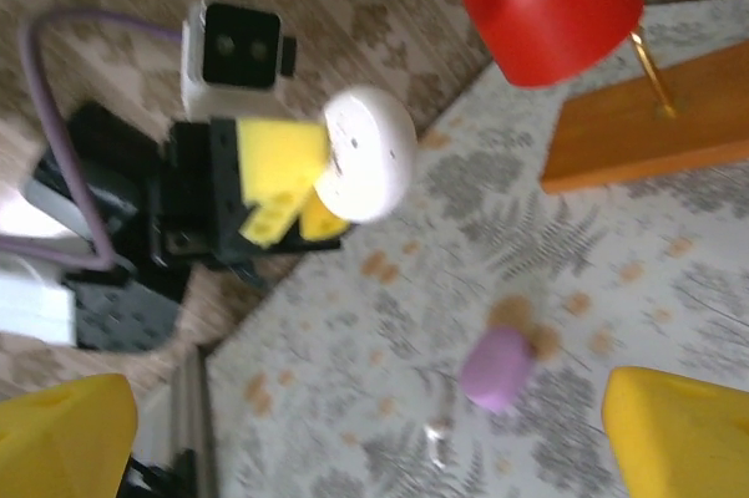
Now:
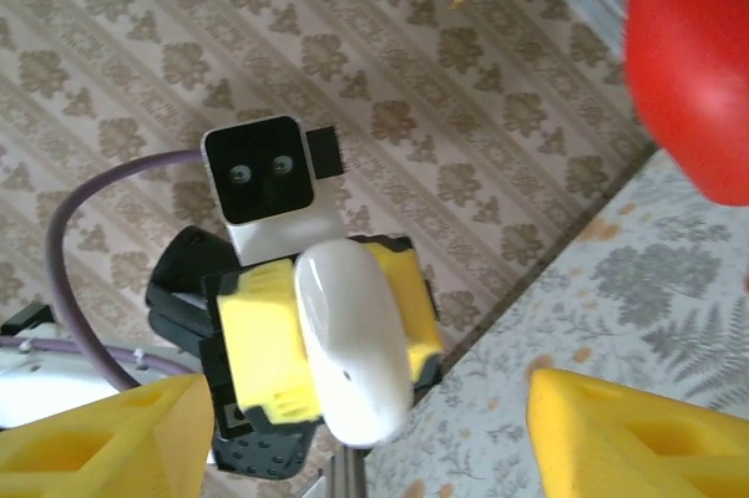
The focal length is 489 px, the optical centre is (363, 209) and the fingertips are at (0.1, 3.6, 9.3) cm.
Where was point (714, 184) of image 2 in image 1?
[516, 67]
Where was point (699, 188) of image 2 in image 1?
[505, 73]
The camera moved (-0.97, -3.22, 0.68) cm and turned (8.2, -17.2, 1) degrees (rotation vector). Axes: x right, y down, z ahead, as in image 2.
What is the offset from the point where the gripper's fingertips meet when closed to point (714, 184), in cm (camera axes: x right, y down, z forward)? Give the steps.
Same point in image 1: (516, 67)
Lens distortion: small
With the camera's turn undone = (516, 67) rotated by (-8.2, 17.2, -1) degrees = (689, 121)
Shift in y = 121 - 184 = -63 px
Pixels from centre = 121 - 209 = -88 px
Depth = (focal length × move down - pixels from centre × move ahead) / shift = (489 × (-3.22) - (-88) × 0.68) / (-63) = (-1574.58 - (-59.84)) / (-63) = -1514.74 / (-63) = 24.0 cm
Right of the camera ≈ 17.5 cm
Down from the camera ≈ -1.3 cm
Offset = (right, down, depth) - fingertips = (17.5, -1.3, 24.0) - (0.1, 3.6, 9.3) = (17.4, -4.9, 14.7) cm
Between the fingers? no
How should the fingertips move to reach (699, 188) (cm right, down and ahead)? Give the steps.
Same point in image 1: (505, 73)
Lens distortion: small
With the camera's turn undone = (505, 73) rotated by (-8.2, 17.2, -1) degrees = (675, 128)
Shift in y = 128 - 188 = -60 px
Pixels from centre = 128 - 209 = -81 px
Depth = (focal length × move down - pixels from centre × move ahead) / shift = (489 × (-3.22) - (-81) × 0.68) / (-60) = (-1574.58 - (-55.08)) / (-60) = -1519.5 / (-60) = 25.3 cm
Right of the camera ≈ 17.7 cm
Down from the camera ≈ -1.1 cm
Offset = (right, down, depth) - fingertips = (17.7, -1.1, 25.3) - (0.1, 3.6, 9.3) = (17.6, -4.7, 16.0) cm
Between the fingers? no
